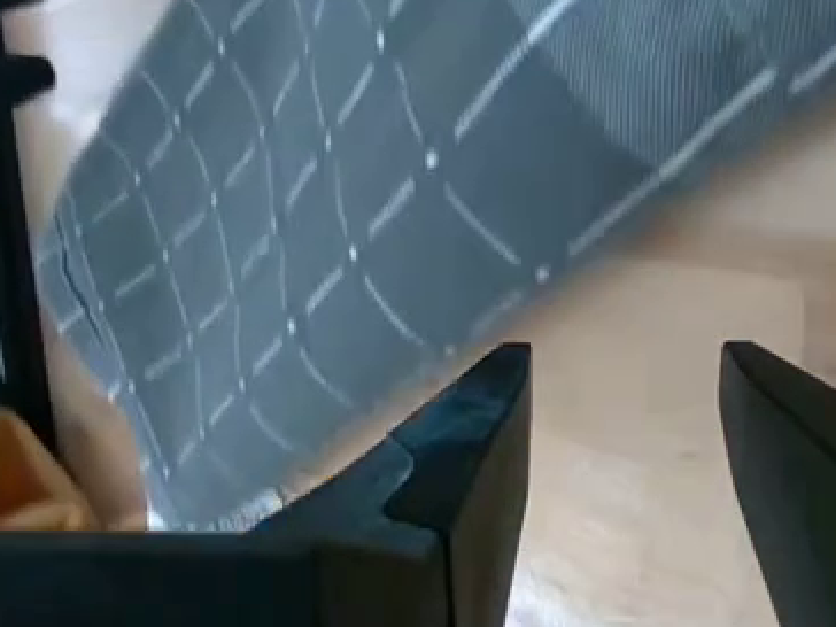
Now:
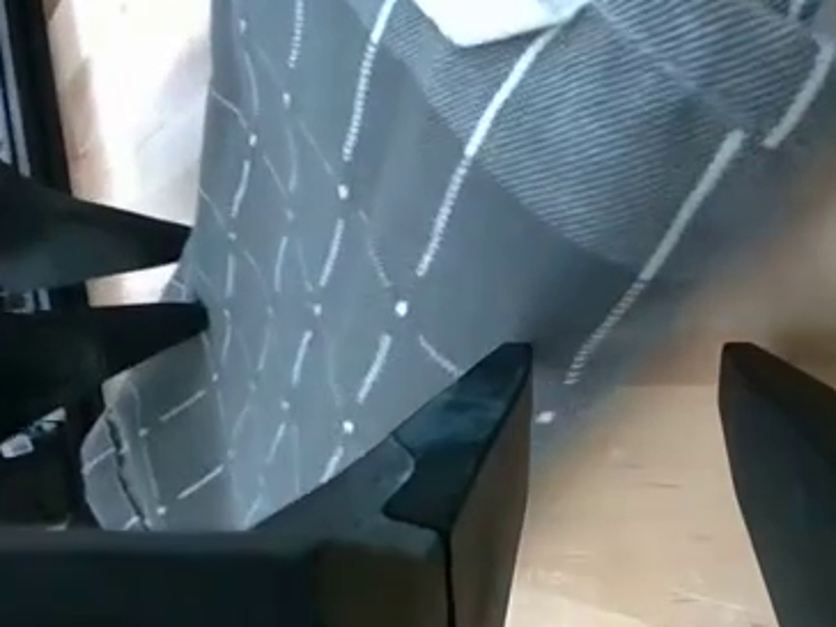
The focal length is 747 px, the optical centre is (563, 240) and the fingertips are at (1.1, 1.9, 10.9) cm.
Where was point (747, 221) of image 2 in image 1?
[756, 142]
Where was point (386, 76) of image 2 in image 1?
out of view
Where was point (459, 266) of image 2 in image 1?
[498, 136]
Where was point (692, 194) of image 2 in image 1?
[719, 113]
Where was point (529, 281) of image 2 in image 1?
[562, 164]
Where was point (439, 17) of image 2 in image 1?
out of view
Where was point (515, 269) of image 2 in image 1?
[552, 151]
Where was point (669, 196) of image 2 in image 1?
[700, 112]
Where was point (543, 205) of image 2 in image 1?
[590, 100]
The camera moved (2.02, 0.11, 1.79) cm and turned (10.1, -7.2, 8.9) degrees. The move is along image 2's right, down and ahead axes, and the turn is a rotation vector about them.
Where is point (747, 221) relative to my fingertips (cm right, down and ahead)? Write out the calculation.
In image 1: (756, 142)
Lens distortion: small
Without the rotation = (756, 142) rotated by (-10.1, 7.2, -8.9) degrees = (849, 236)
Shift in x = 849 - 747 = 102 px
Pixels from centre = 849 - 563 = 286 px
Depth = (focal length · move right - pixels from centre · move ahead) / shift = (747 · 2.02 - 286 · 1.79) / 102 = (1508.94 - 511.94) / 102 = 997 / 102 = 9.8 cm
Right of the camera = (x - centre x) · depth / focal length = (747 - 563) · 9.8 / 747 = 2.4 cm
Down from the camera = (y - centre y) · depth / focal length = (221 - 240) · 9.8 / 747 = -0.2 cm
Offset = (right, down, depth) - fingertips = (2.4, -0.2, 9.8) - (1.1, 1.9, 10.9) = (1.3, -2.1, -1.1) cm
Would the fingertips close on that exact spot? no
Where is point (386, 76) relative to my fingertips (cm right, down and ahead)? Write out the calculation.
In image 1: out of view, so can't triangulate
Estimated depth ≈ 12.4 cm
Right of the camera = (x - centre x) · depth / focal length = (386 - 563) · 12.4 / 747 = -2.9 cm
Down from the camera = (y - centre y) · depth / focal length = (76 - 240) · 12.4 / 747 = -2.7 cm
Offset = (right, down, depth) - fingertips = (-2.9, -2.7, 12.4) - (1.1, 1.9, 10.9) = (-4.0, -4.6, 1.5) cm
Would the fingertips close on that exact spot? no
